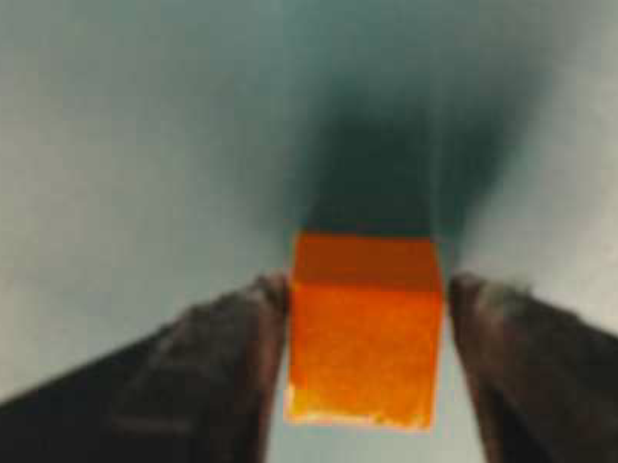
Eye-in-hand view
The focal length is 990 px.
camera to point 280,170 distance pls
Answer in cm. Leave out the unit.
17.5
Less than 7.4 centimetres between the lens and point 507,90? Write 1 for yes and 0 for no.
0
I'd like the distance from the camera to point 210,259. Answer in cm. Leave out the unit.
18.1
